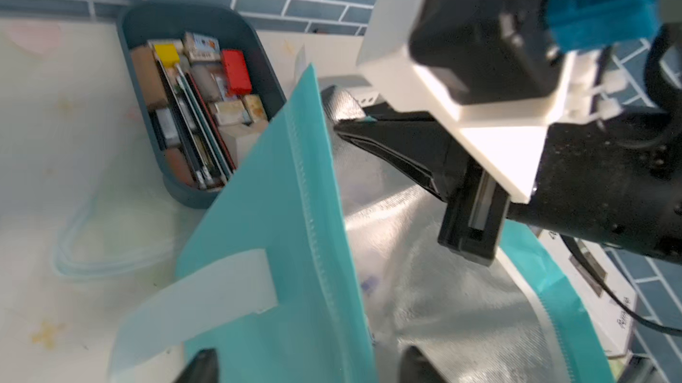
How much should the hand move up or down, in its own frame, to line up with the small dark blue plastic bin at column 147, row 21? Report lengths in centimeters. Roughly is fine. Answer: up 6
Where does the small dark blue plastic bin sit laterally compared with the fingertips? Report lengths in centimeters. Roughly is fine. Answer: left 20
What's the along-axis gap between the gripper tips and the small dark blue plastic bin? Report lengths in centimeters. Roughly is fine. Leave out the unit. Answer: 36
